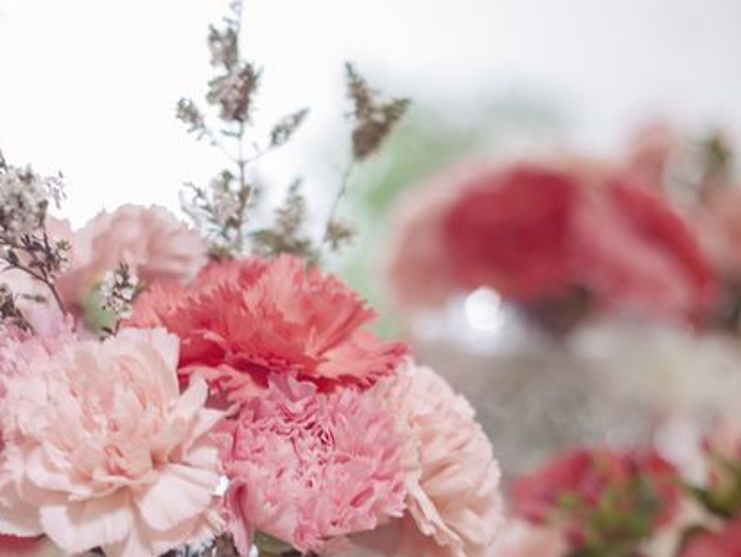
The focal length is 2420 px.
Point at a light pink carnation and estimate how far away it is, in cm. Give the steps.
Position in the image: (110, 451)
Endpoints: (29, 371), (200, 539)
Span in the image = √((200 − 29)² + (539 − 371)²) = 240 px
Physical span ≈ 6.7 cm
Depth = focal length × physical span ÷ span in the image = 2420 × 6.7 ÷ 240 = 67.6 cm
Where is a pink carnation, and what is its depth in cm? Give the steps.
Position in the image: (270, 327)
Endpoints: (137, 309), (402, 345)
Span in the image = √((402 − 137)² + (345 − 309)²) = 267 px
Physical span ≈ 7.8 cm
Depth = focal length × physical span ÷ span in the image = 2420 × 7.8 ÷ 267 = 70.7 cm
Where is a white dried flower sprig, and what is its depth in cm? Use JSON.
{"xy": [246, 150], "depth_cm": 75.7}
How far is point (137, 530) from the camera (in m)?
0.68
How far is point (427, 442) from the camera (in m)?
0.72
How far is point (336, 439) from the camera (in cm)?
69.3
